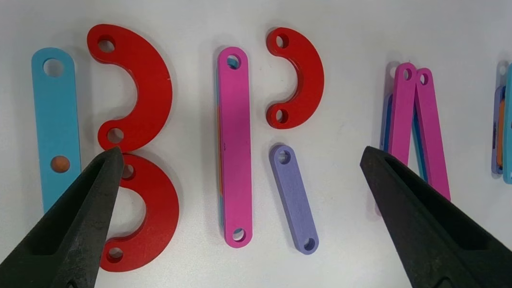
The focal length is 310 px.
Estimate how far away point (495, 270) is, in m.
0.069
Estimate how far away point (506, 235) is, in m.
0.334
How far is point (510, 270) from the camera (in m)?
0.069
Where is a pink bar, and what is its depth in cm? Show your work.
Location: (233, 78)
Opposite edges: (232, 47), (238, 247)
Size in pixels = √((238 − 232)² + (247 − 47)²) = 200 px
Physical size ≈ 13.2 cm
Depth = focal length × physical size ÷ size in pixels = 310 × 13.2 ÷ 200 = 20.5 cm
